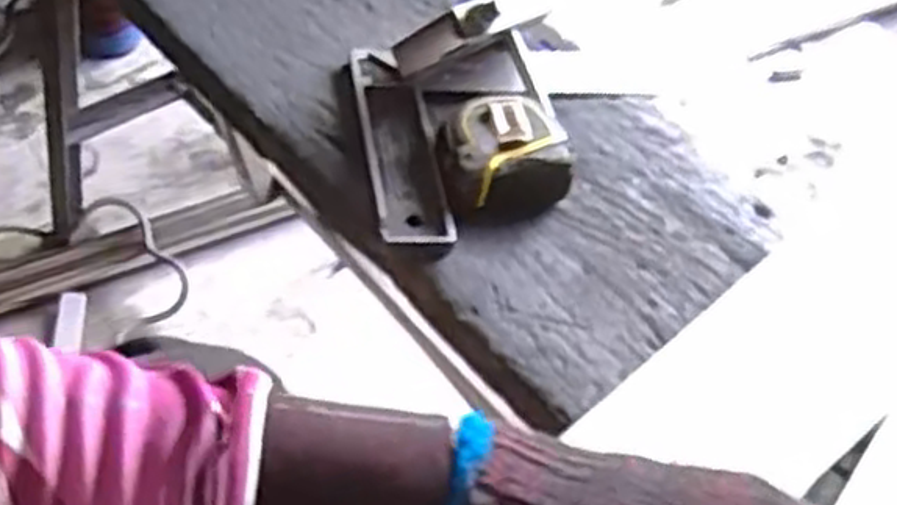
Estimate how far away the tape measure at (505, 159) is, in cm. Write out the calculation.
Opposite edges: (437, 158), (573, 158)
Actual size ≈ 8.7 cm
Size in the image = 573 − 437 = 136 px
Focal length ≈ 1050 px
Distance from the camera = focal length × actual size ÷ size in the image = 1050 × 8.7 ÷ 136 = 67.2 cm
